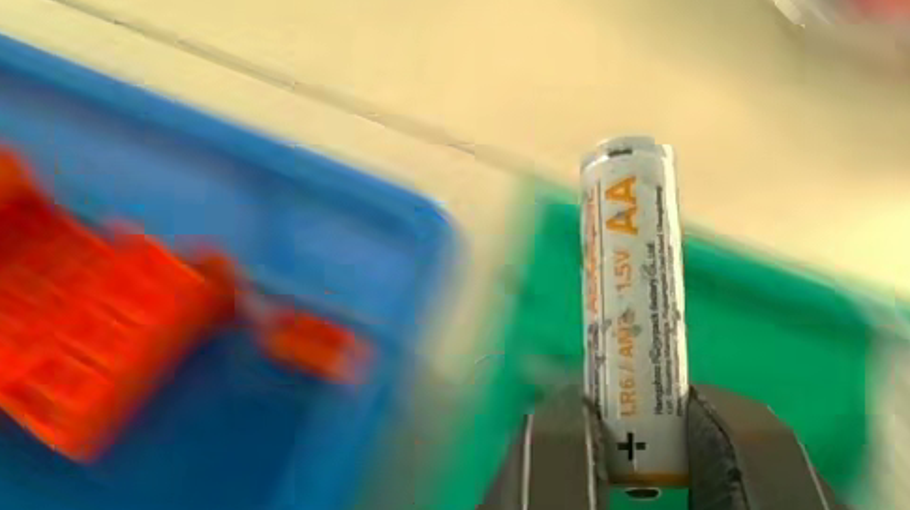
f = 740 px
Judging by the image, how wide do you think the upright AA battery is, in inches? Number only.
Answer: 0.5
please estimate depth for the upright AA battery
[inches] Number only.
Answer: 3.8
